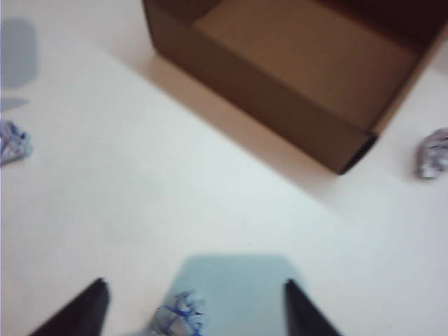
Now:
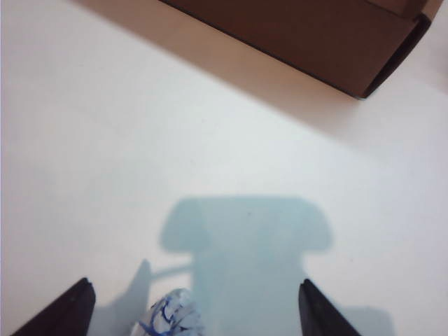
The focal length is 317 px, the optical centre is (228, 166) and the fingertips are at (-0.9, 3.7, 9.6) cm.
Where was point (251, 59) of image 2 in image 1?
[262, 132]
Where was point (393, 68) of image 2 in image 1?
[358, 160]
